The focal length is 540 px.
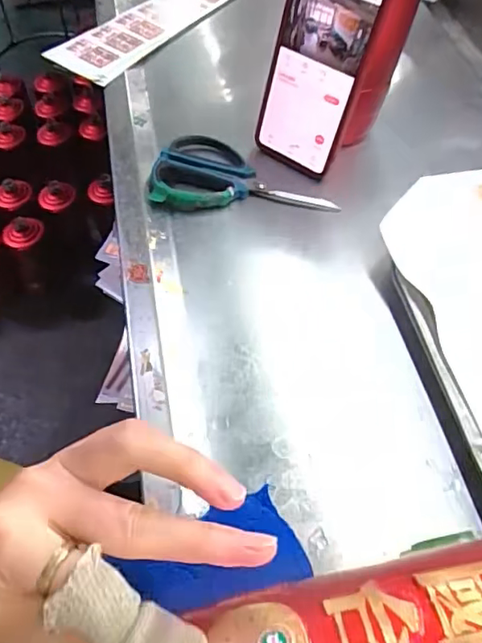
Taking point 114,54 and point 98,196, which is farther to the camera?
point 98,196

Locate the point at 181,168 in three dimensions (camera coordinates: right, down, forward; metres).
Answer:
(-0.054, -0.139, 0.484)

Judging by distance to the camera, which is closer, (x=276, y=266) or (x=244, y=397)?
(x=244, y=397)

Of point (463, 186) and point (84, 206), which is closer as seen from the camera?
point (463, 186)

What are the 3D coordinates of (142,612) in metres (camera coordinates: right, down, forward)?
(-0.037, 0.108, 0.201)

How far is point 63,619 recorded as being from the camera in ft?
0.629

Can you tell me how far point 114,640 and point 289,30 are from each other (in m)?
0.449

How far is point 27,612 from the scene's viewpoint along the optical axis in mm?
213

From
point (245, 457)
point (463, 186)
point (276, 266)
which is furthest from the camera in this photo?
point (276, 266)

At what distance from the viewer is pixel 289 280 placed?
545 millimetres

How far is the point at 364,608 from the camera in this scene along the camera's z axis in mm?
200

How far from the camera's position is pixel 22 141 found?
1157 millimetres

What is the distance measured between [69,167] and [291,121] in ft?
2.637

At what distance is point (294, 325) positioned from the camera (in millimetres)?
577

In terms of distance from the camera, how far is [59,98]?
1.258 m

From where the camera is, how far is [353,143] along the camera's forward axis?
1.754 feet

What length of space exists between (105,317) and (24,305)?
0.546ft

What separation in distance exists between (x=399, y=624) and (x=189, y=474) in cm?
8.9

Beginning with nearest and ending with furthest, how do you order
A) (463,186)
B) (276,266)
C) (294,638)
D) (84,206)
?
1. (294,638)
2. (463,186)
3. (276,266)
4. (84,206)

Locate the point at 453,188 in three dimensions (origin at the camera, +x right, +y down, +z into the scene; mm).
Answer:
(173, -110, 453)

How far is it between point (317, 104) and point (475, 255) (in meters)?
0.181

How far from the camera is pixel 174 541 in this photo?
20.6cm

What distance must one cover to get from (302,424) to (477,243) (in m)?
0.282
